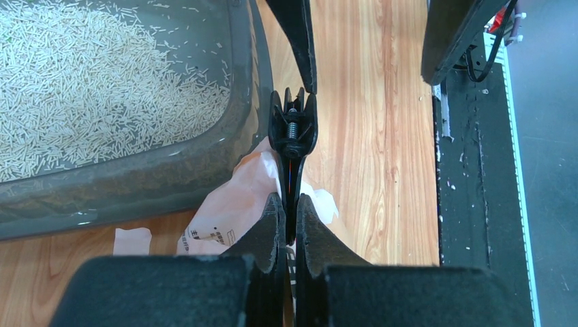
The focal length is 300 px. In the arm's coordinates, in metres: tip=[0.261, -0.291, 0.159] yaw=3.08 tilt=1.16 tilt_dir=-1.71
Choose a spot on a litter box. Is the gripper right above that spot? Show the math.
Litter box: at (155, 182)
Spot straight below the gripper: (261, 222)
Error right in the image ≈ -0.079 m
Error up in the image ≈ 0.016 m
Image right, in the arm's axes = (cos(yaw), sin(yaw)) = (cos(3.08), sin(3.08)) = (-0.998, 0.062)
Image up, in the arm's axes = (-sin(yaw), cos(yaw)) = (-0.062, -0.998)
Move = error right × image right + error up × image up = -0.079 × (-0.998, 0.062) + 0.016 × (-0.062, -0.998) = (0.078, -0.021) m
Goal = tip + move = (0.261, -0.291) + (0.078, -0.021) = (0.339, -0.312) m
Length of the move = √(0.078² + (-0.021)²) = 0.081 m
Lined up (within 0.02 m)? 0.081 ≥ 0.02, so no
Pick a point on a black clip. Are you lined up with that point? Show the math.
Black clip: at (294, 116)
Spot straight below the gripper: (261, 222)
Error right in the image ≈ -0.002 m
Error up in the image ≈ 0.041 m
Image right, in the arm's axes = (cos(yaw), sin(yaw)) = (cos(3.08), sin(3.08)) = (-0.998, 0.062)
Image up, in the arm's axes = (-sin(yaw), cos(yaw)) = (-0.062, -0.998)
Move = error right × image right + error up × image up = -0.002 × (-0.998, 0.062) + 0.041 × (-0.062, -0.998) = (-0.001, -0.041) m
Goal = tip + move = (0.261, -0.291) + (-0.001, -0.041) = (0.260, -0.332) m
Length of the move = √((-0.001)² + (-0.041)²) = 0.041 m
Lined up (within 0.02 m)? 0.041 ≥ 0.02, so no
